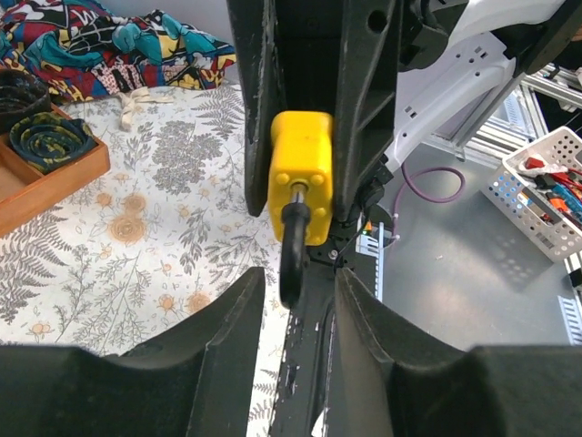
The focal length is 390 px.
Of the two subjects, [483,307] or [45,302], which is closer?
[45,302]

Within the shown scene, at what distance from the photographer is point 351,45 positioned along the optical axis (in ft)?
0.524

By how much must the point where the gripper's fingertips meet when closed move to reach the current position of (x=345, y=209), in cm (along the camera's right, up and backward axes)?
(1.8, 2.4, -0.5)

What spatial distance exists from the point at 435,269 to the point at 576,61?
101.6 cm

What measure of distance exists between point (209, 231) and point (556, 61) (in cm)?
123.3

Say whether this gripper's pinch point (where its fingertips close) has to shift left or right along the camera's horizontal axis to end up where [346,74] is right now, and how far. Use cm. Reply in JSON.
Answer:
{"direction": "right", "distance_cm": 2.0}

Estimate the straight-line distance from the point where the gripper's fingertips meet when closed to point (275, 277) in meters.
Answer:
0.395

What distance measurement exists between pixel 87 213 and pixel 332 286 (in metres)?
0.341

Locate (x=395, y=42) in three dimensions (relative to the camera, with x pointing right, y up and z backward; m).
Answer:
(0.048, 0.081, -0.180)

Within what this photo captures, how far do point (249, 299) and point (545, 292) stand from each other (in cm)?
72.2

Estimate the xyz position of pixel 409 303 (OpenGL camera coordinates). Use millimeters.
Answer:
(176, -126, -572)

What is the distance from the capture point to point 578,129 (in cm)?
118.7

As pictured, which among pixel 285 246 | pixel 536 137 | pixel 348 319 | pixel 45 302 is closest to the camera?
pixel 348 319

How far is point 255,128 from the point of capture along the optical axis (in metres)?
0.165

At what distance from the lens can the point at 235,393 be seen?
0.088m

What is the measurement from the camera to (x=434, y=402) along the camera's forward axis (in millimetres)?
44

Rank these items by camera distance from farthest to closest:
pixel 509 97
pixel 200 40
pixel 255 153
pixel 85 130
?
pixel 509 97, pixel 200 40, pixel 85 130, pixel 255 153

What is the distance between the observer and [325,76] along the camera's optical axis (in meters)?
0.202

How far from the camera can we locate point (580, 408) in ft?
0.099

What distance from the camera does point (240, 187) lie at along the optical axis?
612 millimetres

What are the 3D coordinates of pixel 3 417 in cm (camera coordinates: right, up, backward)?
(-2.3, -1.6, -3.1)

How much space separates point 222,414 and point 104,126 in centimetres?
62.6

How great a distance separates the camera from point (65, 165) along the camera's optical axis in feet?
1.629

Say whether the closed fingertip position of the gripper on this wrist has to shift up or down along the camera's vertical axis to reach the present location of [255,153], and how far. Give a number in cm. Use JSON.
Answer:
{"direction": "up", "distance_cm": 4.7}

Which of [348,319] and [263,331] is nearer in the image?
[348,319]

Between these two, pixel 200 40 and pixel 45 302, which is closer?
pixel 45 302

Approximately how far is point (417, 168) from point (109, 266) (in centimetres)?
56.3
